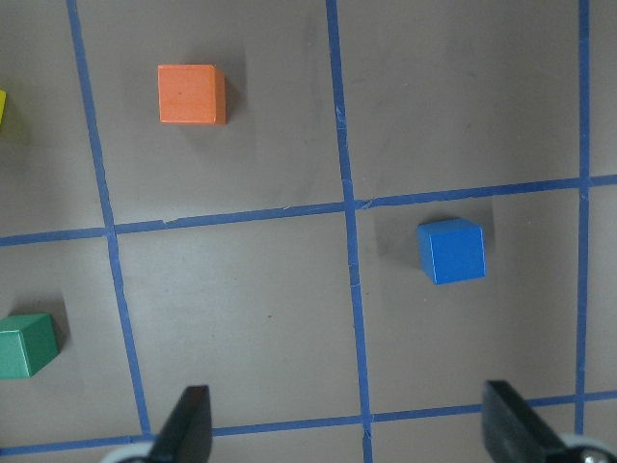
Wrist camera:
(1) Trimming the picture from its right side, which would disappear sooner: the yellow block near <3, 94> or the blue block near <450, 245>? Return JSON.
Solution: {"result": "the blue block"}
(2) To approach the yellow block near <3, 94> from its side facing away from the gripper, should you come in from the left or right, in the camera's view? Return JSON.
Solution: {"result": "left"}
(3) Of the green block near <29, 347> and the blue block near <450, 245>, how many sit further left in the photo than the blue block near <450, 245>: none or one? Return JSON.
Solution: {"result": "one"}
